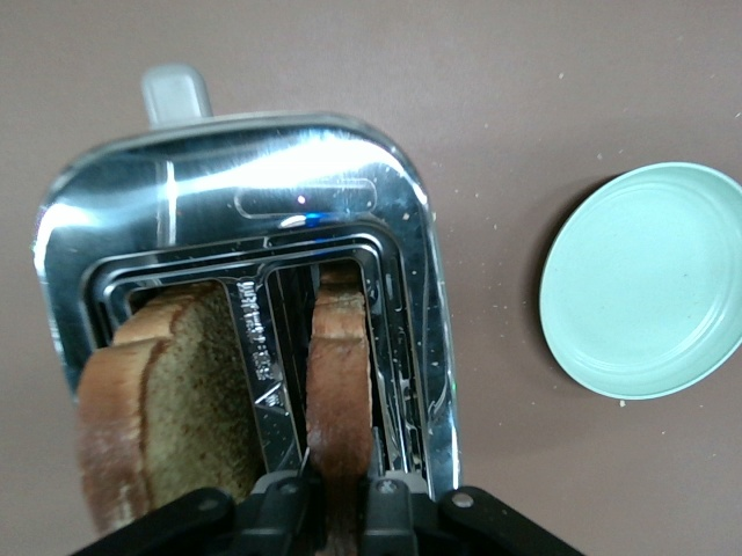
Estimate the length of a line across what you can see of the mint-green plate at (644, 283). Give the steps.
True size ≈ 19.9 cm
Edges: (639, 168), (639, 399)
Apparent size = 399 - 168 = 231 px
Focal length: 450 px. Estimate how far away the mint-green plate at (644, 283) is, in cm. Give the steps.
Distance from the camera = focal length · true size / apparent size = 450 · 19.9 / 231 = 38.8 cm
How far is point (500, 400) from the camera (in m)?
0.400
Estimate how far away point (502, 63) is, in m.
0.334
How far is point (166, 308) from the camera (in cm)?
16.5
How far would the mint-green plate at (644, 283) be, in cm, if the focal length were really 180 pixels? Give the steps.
Distance from the camera = focal length · true size / apparent size = 180 · 19.9 / 231 = 15.5 cm
